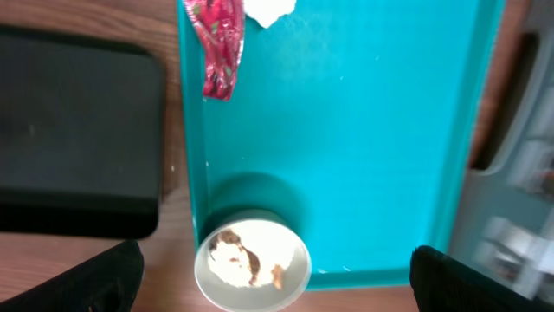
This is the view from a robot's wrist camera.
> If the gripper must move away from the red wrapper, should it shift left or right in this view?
right
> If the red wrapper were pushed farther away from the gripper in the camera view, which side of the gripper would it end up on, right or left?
left
